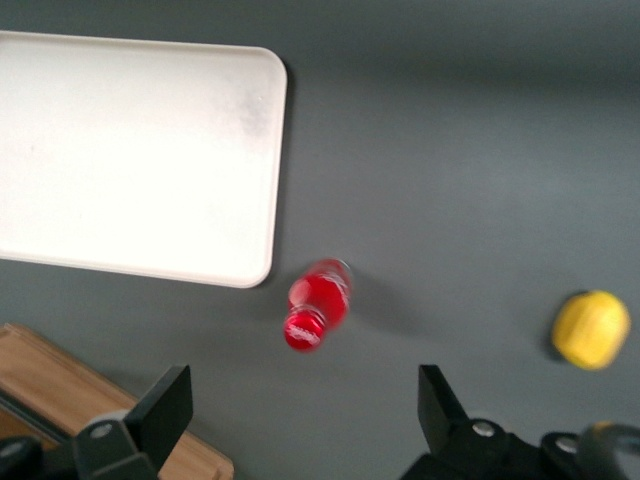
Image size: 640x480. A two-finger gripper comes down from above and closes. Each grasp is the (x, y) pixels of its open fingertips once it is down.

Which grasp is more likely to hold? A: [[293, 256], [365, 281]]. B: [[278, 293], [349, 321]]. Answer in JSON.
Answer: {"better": "B", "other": "misses"}

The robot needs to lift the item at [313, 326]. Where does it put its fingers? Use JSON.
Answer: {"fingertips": [[280, 298], [343, 324]]}

